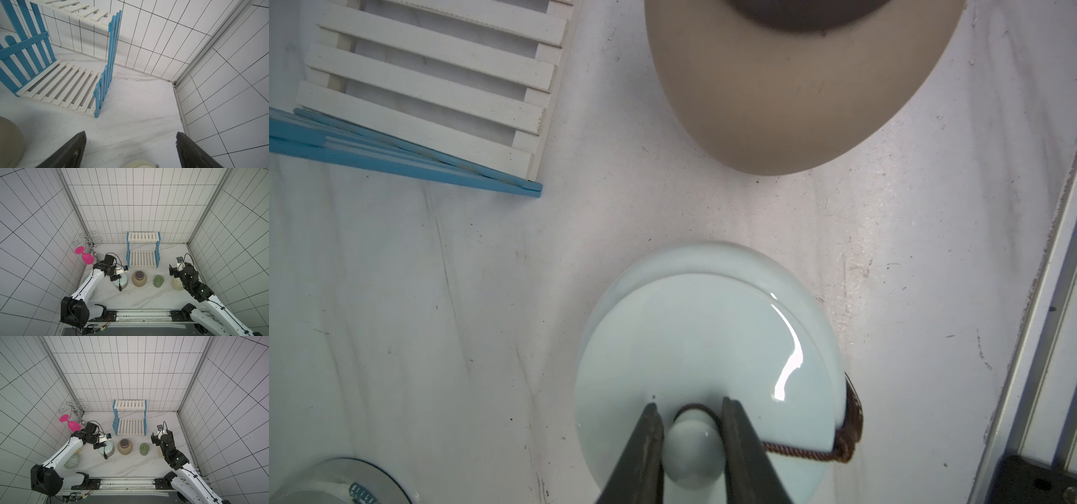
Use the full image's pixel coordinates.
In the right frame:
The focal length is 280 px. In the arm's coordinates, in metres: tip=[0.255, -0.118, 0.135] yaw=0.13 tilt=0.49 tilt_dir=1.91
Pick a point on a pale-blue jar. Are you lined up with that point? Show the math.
Pale-blue jar: at (706, 341)
Going straight down, the gripper lands at: (686, 413)
Offset right in the image ≈ 0.007 m
Offset up in the image ≈ 0.023 m
Image right, in the arm's axes = (cos(yaw), sin(yaw)) = (cos(0.13), sin(0.13)) = (0.992, 0.130)
Image up, in the arm's axes = (-sin(yaw), cos(yaw)) = (-0.130, 0.992)
Move = offset right * image right + offset up * image up = 0.007 * (0.992, 0.130) + 0.023 * (-0.130, 0.992) = (0.004, 0.024) m
New position = tip + move = (0.255, -0.118) + (0.004, 0.024) = (0.259, -0.094) m
Distance to move = sqrt(0.004^2 + 0.024^2) = 0.024 m
Lined up (within 0.02 m)? 0.024 >= 0.02, so no
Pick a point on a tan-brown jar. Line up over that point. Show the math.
Tan-brown jar: at (794, 100)
Going straight down, the gripper lands at: (686, 413)
Offset right in the image ≈ 0.036 m
Offset up in the image ≈ 0.098 m
Image right, in the arm's axes = (cos(yaw), sin(yaw)) = (cos(0.13), sin(0.13)) = (0.992, 0.130)
Image up, in the arm's axes = (-sin(yaw), cos(yaw)) = (-0.130, 0.992)
Move = offset right * image right + offset up * image up = 0.036 * (0.992, 0.130) + 0.098 * (-0.130, 0.992) = (0.023, 0.102) m
New position = tip + move = (0.255, -0.118) + (0.023, 0.102) = (0.278, -0.016) m
Distance to move = sqrt(0.023^2 + 0.102^2) = 0.105 m
Lined up to begin with (within 0.02 m)? 0.105 >= 0.02, so no
